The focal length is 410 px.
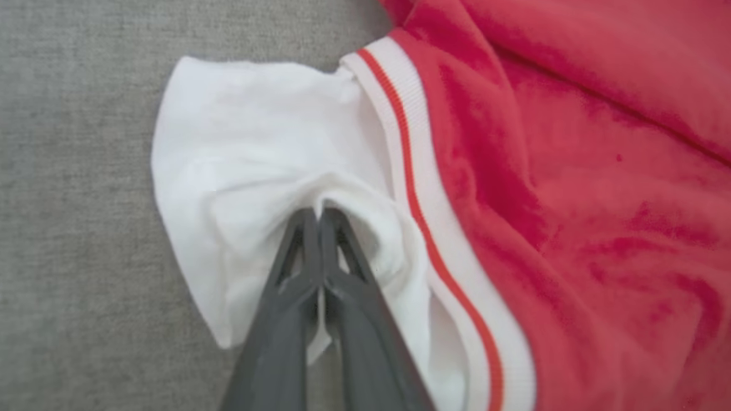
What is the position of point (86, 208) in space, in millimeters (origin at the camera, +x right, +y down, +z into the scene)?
(-78, 1, 107)

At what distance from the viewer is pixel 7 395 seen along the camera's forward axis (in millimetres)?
95

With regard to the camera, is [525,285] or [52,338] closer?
[52,338]

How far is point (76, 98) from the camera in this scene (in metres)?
0.112

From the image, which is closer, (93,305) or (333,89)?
(93,305)

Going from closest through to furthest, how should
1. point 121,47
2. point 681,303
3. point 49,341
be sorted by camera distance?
1. point 49,341
2. point 121,47
3. point 681,303

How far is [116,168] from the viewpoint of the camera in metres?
0.112

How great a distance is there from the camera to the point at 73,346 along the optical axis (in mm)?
101

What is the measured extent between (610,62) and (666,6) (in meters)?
0.089

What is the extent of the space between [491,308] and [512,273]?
14 mm

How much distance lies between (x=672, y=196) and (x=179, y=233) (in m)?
0.178

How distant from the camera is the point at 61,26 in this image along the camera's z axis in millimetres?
116

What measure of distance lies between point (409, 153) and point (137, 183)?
0.263 ft

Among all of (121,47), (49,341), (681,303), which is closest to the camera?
(49,341)

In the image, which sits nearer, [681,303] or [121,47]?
[121,47]

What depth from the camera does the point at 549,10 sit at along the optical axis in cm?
15.5

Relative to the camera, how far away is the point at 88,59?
0.381ft

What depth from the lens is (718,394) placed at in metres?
0.160

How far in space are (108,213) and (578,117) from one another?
0.168 m

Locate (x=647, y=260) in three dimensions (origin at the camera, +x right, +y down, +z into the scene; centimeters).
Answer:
(10.1, 2.0, 16.0)

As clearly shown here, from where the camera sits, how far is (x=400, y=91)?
127mm

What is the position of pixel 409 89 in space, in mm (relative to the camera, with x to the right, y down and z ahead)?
(14, -36, 127)
